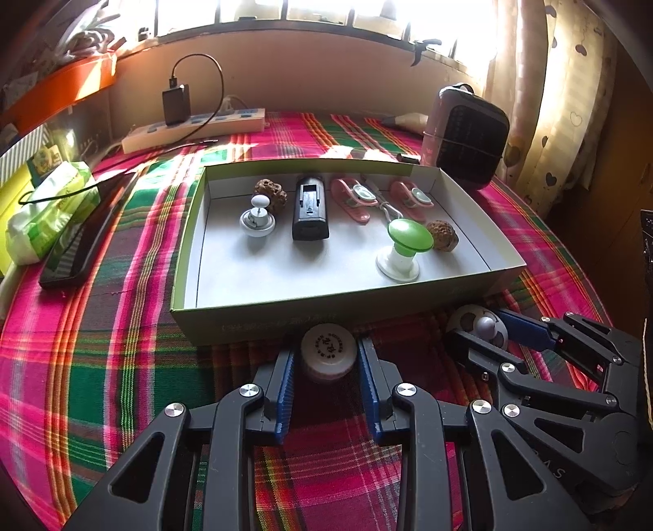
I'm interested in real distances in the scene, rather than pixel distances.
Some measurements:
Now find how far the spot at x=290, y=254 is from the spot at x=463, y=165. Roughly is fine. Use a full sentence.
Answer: In the real scene, the spot at x=463, y=165 and the spot at x=290, y=254 are separated by 0.26 metres, point to point.
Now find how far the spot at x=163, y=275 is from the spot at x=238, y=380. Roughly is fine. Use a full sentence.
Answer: In the real scene, the spot at x=238, y=380 and the spot at x=163, y=275 are separated by 0.09 metres, point to point.
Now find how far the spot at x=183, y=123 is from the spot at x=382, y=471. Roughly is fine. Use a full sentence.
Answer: In the real scene, the spot at x=382, y=471 and the spot at x=183, y=123 are separated by 0.48 metres, point to point.
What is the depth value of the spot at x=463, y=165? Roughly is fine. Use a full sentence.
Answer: The estimated depth of the spot at x=463, y=165 from the camera is 0.27 metres.
